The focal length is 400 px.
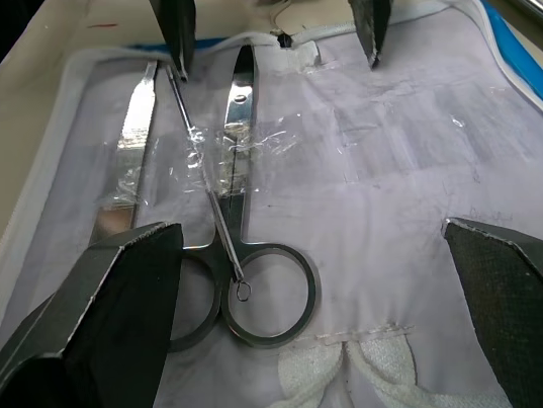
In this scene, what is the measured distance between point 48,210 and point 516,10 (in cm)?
20.1

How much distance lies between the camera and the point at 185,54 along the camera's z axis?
0.152m

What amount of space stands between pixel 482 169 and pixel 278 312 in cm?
7.3

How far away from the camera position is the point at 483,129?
125mm

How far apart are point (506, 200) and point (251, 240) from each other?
71 millimetres

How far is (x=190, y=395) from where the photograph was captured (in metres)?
0.085

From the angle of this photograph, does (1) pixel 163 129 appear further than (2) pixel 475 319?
Yes

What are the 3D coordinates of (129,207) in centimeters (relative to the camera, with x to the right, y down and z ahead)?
(-4.1, 0.1, 11.6)

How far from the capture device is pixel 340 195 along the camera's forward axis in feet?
0.379

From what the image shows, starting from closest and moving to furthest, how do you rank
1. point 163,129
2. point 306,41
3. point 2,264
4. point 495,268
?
point 495,268 → point 2,264 → point 163,129 → point 306,41

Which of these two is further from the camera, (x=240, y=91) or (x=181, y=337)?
(x=240, y=91)

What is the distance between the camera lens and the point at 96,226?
0.112 meters

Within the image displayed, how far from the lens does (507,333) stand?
0.245 ft

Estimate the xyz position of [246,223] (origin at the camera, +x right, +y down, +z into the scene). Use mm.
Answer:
(-7, 5, 112)

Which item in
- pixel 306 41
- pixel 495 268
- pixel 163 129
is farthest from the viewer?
pixel 306 41

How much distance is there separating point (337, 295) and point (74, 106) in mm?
120

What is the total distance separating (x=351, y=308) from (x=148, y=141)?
0.282 ft

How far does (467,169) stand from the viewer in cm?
11.6

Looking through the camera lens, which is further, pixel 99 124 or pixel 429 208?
pixel 99 124

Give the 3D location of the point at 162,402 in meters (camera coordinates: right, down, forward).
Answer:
(-0.023, 0.042, 0.084)

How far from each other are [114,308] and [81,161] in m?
0.084

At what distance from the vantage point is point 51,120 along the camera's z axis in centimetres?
14.1

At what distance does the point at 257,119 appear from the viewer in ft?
0.458
